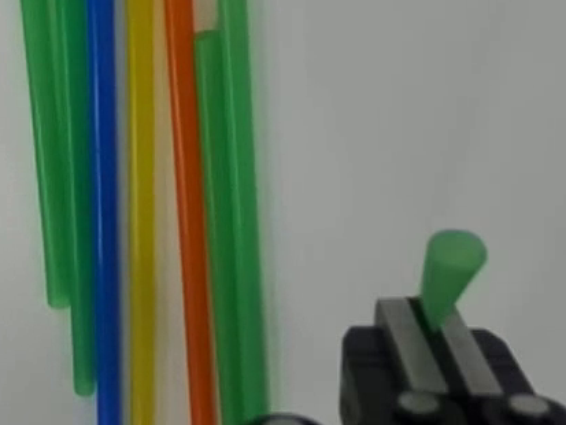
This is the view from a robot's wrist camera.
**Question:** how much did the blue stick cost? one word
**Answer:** unknown

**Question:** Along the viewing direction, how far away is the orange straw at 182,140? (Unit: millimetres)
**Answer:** 268 millimetres.

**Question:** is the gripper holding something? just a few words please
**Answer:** yes, it is

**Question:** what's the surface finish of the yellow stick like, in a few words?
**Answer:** smooth and plain

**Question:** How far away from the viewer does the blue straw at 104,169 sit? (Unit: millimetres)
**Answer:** 278 millimetres.

